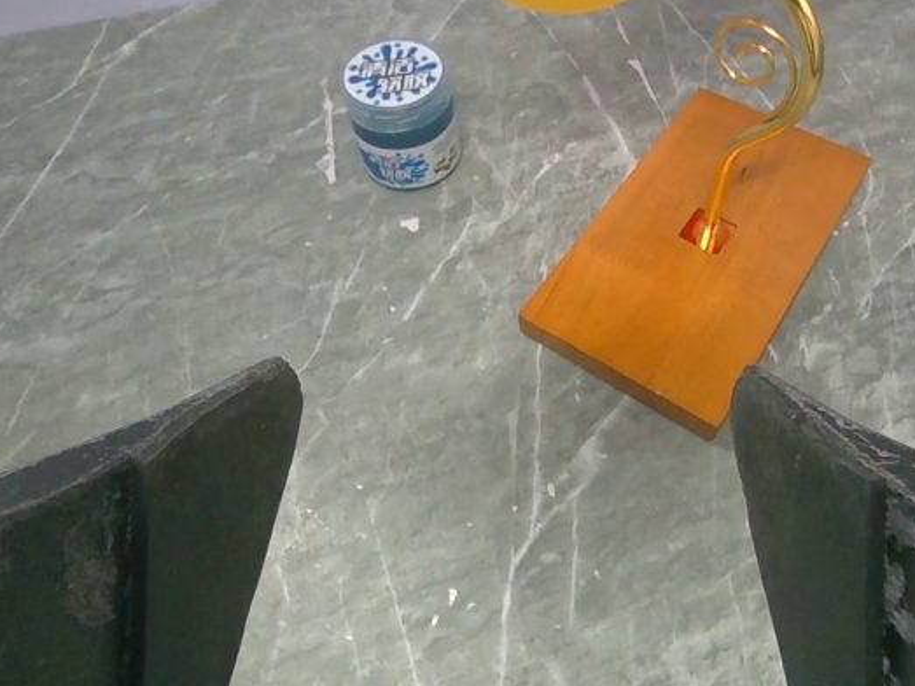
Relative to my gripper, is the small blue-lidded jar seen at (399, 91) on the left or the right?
Left
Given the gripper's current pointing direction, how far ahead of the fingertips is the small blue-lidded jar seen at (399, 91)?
27.9 centimeters
